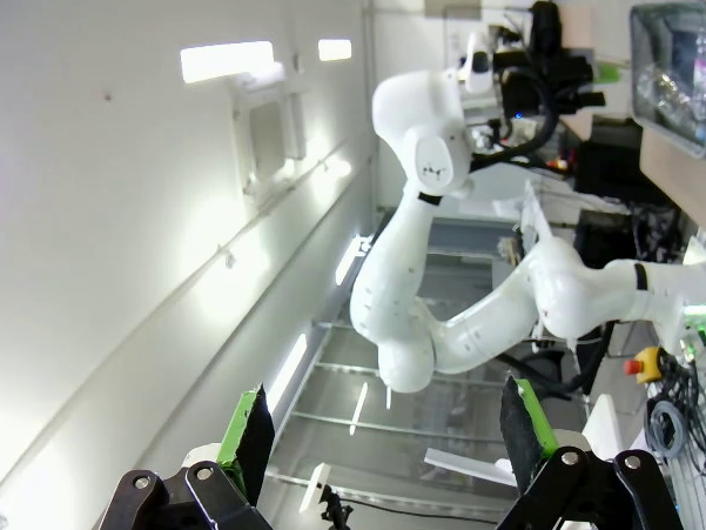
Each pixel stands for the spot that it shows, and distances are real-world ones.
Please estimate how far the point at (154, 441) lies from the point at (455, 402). ~2.64 m
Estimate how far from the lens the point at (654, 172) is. ~0.70 m
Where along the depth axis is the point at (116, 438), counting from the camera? ~1.58 m
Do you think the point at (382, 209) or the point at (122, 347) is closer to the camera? the point at (122, 347)
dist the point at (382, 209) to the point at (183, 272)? ~4.16 m
